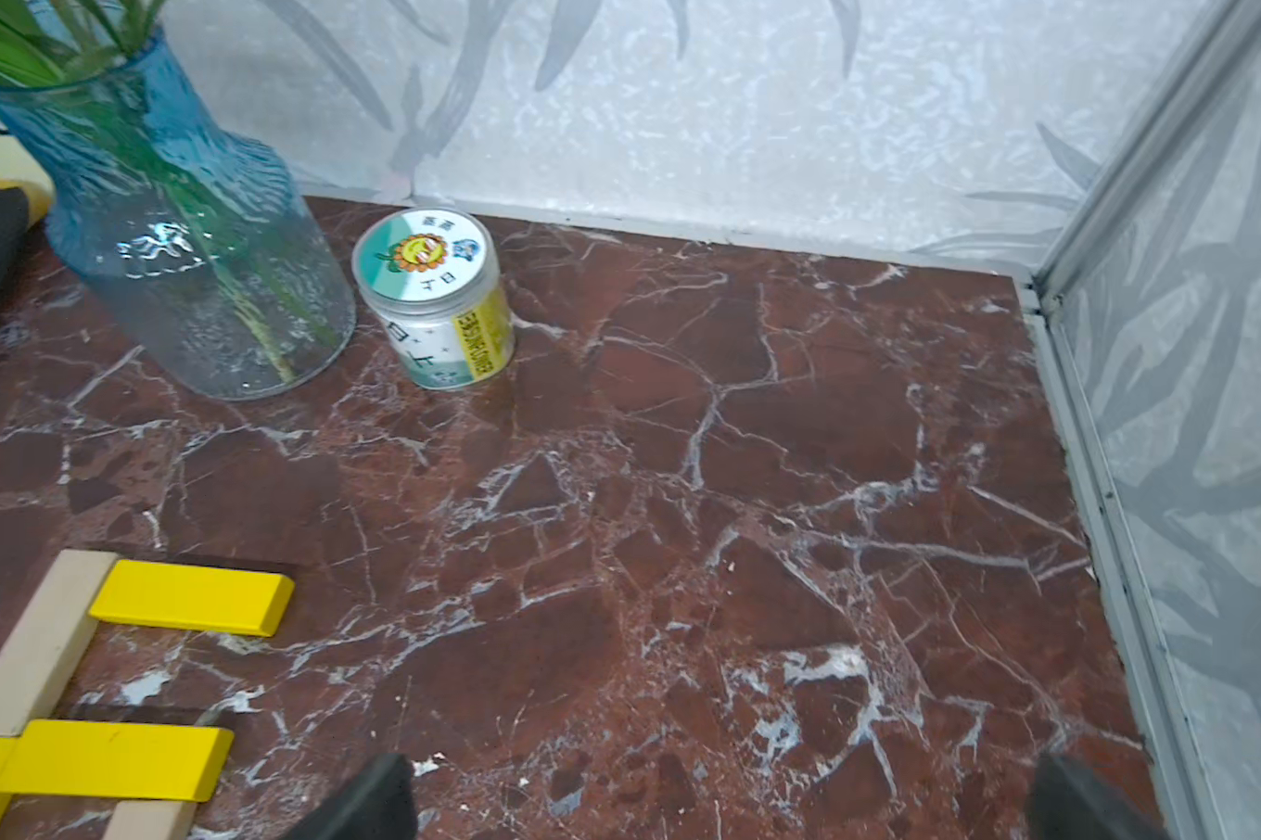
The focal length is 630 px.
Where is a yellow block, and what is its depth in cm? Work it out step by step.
Position in the image: (159, 594)
Opposite edges: (101, 589), (285, 606)
Size in pixels = √((285 - 101)² + (606 - 589)²) = 185 px
Real size ≈ 9.7 cm
Distance from the camera = focal length · real size / size in pixels = 630 · 9.7 / 185 = 33.0 cm
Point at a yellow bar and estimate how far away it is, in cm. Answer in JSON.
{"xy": [72, 757], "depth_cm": 30.5}
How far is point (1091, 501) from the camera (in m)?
0.457
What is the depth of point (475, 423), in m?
0.436
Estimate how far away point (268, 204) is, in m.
0.366
